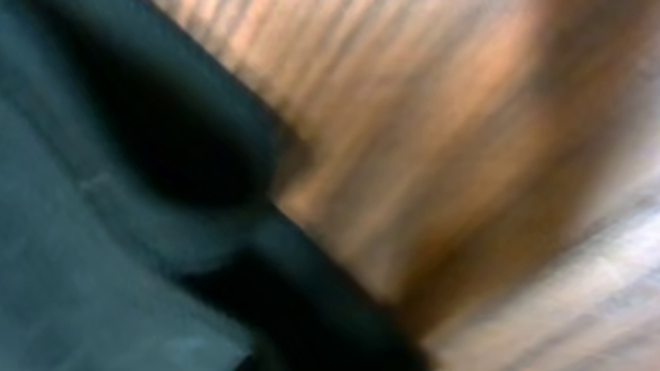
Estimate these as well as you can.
Range to the point at (556, 272)? Use a full sentence.

Measured from the camera, the point at (556, 272) is 7.6 centimeters away.

From the camera, how far is the point at (30, 357)? Use a full sentence.

The point at (30, 357) lies at roughly 12.2 centimeters from the camera.

Range to the point at (19, 139)? Use a full sentence.

Seen from the camera, the point at (19, 139) lies at a depth of 8.5 centimeters.

Range to the point at (346, 292)? Use a full sentence.

The point at (346, 292) has a depth from the camera of 8.8 centimeters.

What is the true 3D distance from the point at (19, 139) to the point at (556, 272)? Use a full sentence.

The vector from the point at (19, 139) to the point at (556, 272) has a length of 8.8 centimeters.

Please estimate how far the point at (30, 357) lies from the point at (346, 292). Use a full sentence.

In the real scene, the point at (30, 357) and the point at (346, 292) are separated by 8.6 centimeters, point to point.

How far into the scene is the point at (206, 67), counting from the camera? Use a full sentence.

The distance from the camera to the point at (206, 67) is 6.9 centimeters.

